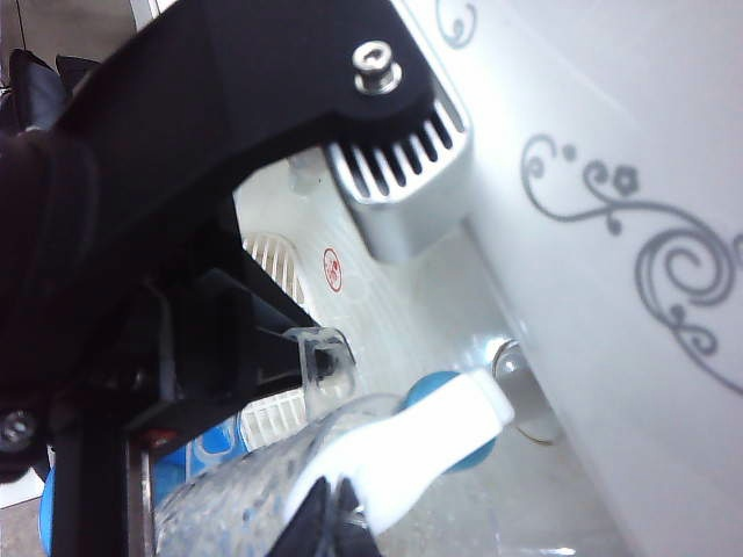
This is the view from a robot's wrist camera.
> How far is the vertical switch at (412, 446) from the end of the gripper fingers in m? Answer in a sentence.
The straight-line distance between the gripper tips and the vertical switch at (412, 446) is 0.020 meters.
